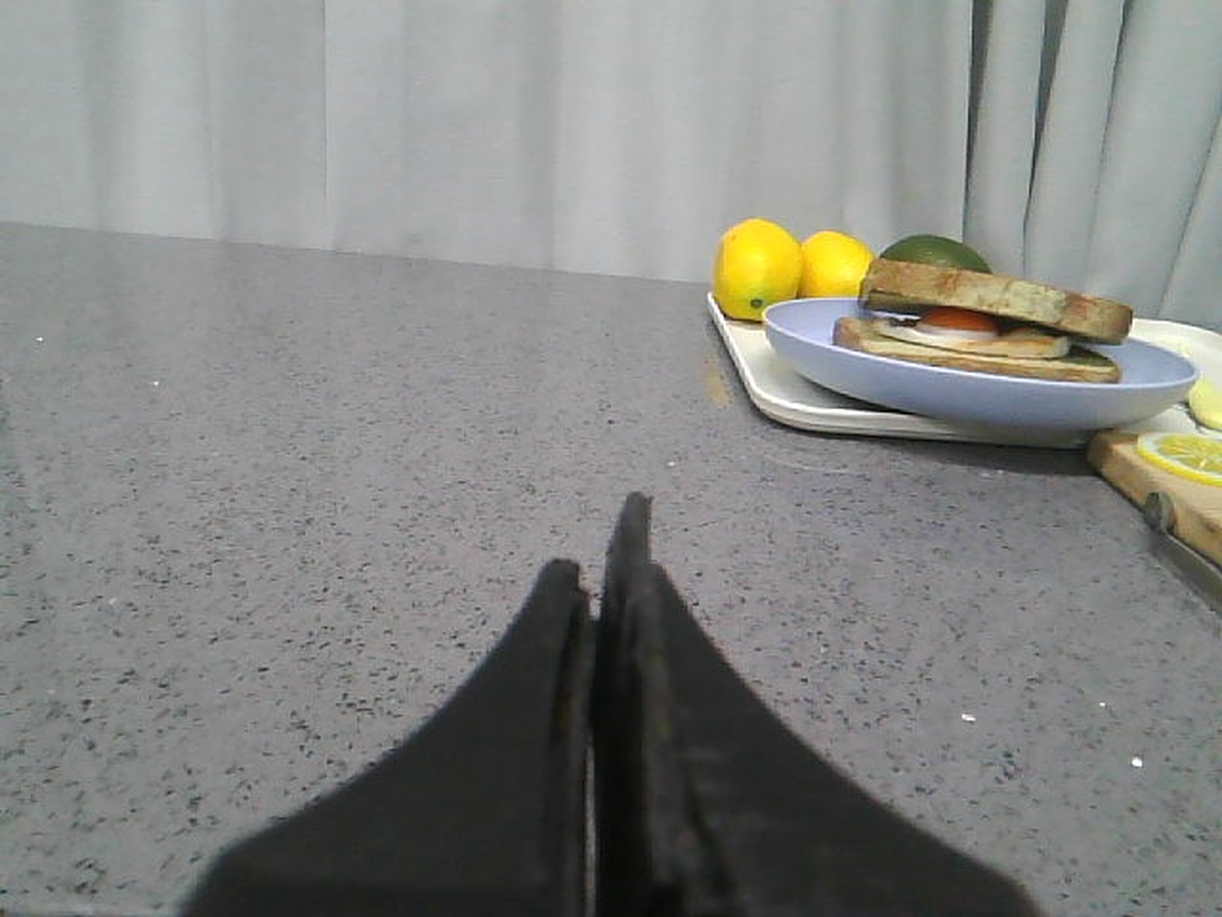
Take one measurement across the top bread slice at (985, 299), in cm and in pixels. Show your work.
Actual span ≈ 13.8 cm
Endpoints: (864, 282), (1131, 320)
Apparent span = √((1131 − 864)² + (320 − 282)²) = 270 px
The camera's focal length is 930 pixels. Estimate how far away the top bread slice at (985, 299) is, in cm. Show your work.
Depth = focal length × actual span ÷ apparent span = 930 × 13.8 ÷ 270 = 47.5 cm
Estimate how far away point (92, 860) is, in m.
0.197
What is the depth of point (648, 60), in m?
0.724
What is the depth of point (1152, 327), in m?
0.719
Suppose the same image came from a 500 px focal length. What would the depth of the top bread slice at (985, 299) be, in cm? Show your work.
Depth = focal length × actual span ÷ apparent span = 500 × 13.8 ÷ 270 = 25.6 cm
